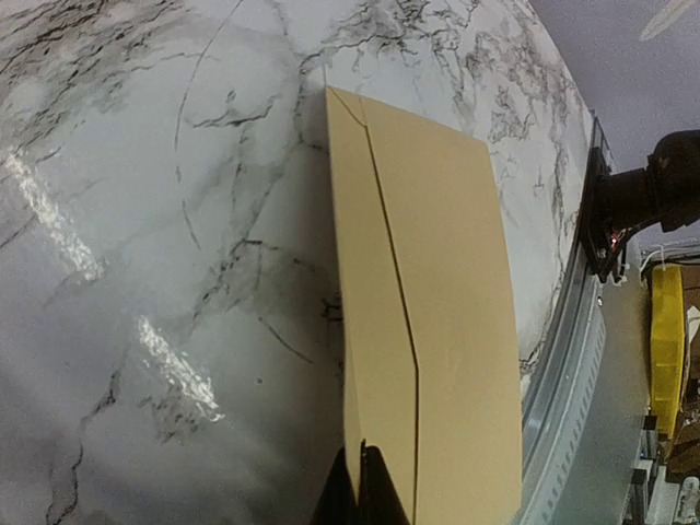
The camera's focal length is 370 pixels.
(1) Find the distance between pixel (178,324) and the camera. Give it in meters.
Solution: around 0.088 meters
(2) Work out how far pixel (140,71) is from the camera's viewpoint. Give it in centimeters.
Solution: around 8.6 centimeters
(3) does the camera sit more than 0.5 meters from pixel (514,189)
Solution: nope
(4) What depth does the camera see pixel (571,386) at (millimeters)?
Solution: around 245 millimeters
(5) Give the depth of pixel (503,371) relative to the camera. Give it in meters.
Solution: around 0.175 meters
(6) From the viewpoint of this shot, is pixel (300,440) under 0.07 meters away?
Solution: nope
